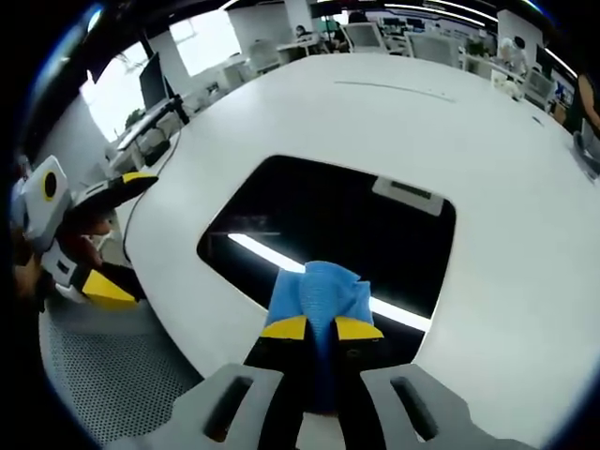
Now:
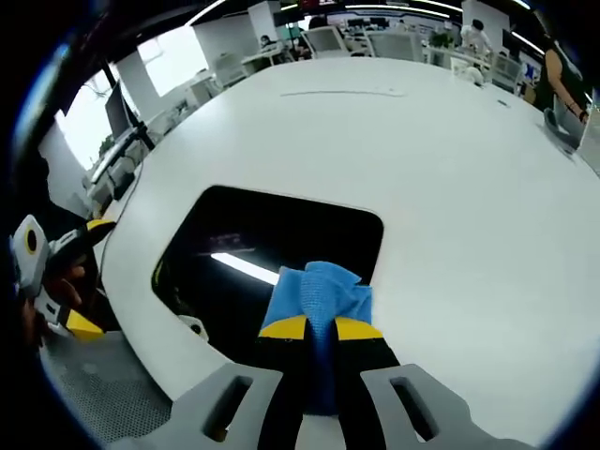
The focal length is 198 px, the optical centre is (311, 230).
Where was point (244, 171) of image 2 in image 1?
[305, 145]
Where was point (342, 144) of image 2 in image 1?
[404, 134]
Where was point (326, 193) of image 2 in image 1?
[396, 175]
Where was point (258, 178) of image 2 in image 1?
[323, 153]
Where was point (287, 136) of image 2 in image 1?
[347, 119]
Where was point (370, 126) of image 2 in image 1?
[426, 122]
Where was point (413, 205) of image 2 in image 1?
[470, 198]
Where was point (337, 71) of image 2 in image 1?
[383, 67]
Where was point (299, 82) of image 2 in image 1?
[347, 72]
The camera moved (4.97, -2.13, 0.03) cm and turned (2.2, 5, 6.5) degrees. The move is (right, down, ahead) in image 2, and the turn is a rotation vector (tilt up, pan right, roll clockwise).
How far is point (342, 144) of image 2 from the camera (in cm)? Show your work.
In image 1: (404, 134)
Lens distortion: too large to triangulate
Depth by eye ≈ 23.8 cm
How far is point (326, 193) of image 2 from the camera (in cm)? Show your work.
In image 1: (396, 175)
Lens distortion: too large to triangulate
Depth by eye ≈ 19.5 cm
